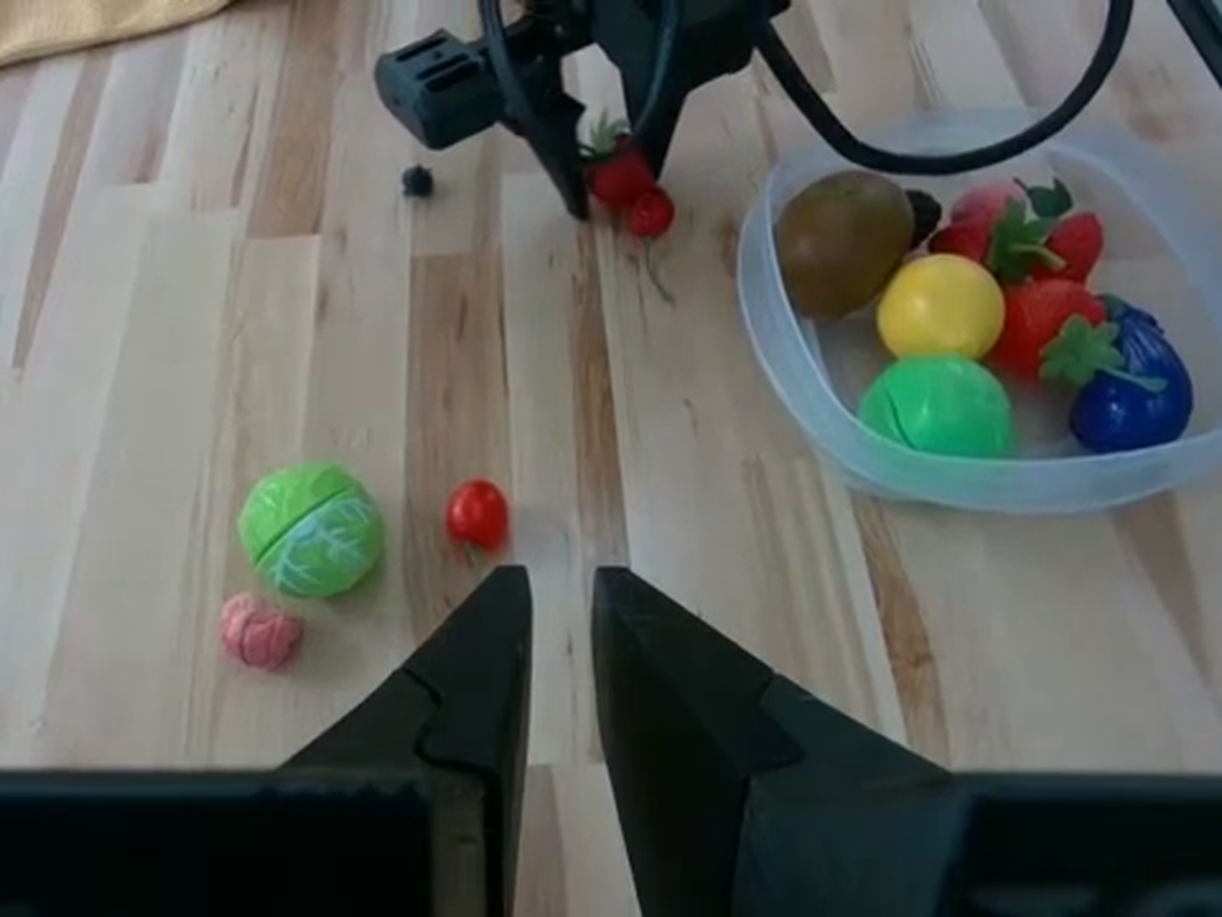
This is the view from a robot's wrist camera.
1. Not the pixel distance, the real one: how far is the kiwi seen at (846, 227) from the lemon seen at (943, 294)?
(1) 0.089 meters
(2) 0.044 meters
2
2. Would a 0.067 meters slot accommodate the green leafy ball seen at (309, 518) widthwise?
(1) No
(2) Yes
2
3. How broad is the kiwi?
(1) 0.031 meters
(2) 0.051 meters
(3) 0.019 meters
2
